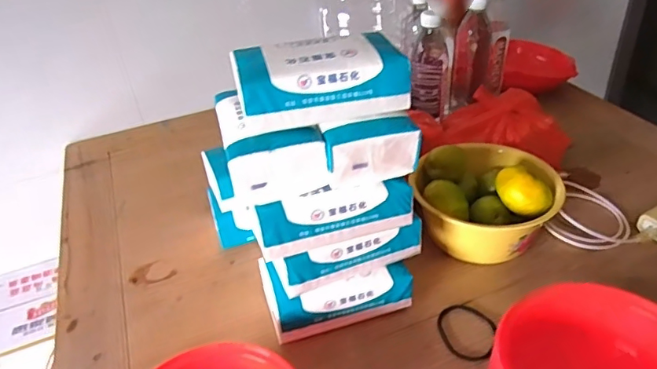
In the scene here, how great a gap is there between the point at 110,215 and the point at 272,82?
1.535ft

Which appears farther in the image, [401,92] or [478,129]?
[478,129]

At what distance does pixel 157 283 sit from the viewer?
0.654 metres

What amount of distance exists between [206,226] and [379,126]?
36.1 centimetres

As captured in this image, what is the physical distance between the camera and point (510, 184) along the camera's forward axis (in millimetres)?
623

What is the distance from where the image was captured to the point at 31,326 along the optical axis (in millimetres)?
971

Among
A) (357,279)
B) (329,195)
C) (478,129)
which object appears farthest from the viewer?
(478,129)

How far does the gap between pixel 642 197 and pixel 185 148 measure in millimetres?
747

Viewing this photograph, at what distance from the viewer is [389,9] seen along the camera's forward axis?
2.839 feet

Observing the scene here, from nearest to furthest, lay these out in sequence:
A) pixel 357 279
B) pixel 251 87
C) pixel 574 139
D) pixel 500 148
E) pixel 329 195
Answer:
pixel 251 87 → pixel 329 195 → pixel 357 279 → pixel 500 148 → pixel 574 139

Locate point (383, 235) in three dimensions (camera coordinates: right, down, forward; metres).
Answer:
(0.058, 0.054, 0.541)

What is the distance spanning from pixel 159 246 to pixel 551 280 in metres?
0.523

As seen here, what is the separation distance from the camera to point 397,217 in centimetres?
51.7

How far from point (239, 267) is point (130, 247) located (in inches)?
6.90

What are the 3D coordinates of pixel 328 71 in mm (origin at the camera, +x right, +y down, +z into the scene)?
(0, -102, 452)

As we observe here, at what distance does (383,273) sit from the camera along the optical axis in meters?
0.563

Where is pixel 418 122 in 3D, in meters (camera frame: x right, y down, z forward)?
(0.133, -0.092, 0.745)

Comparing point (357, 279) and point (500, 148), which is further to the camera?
point (500, 148)

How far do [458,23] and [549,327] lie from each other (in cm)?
57.0

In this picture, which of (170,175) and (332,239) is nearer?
(332,239)

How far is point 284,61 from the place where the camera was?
463mm

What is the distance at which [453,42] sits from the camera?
0.867 meters

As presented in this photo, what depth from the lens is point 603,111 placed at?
0.896 m
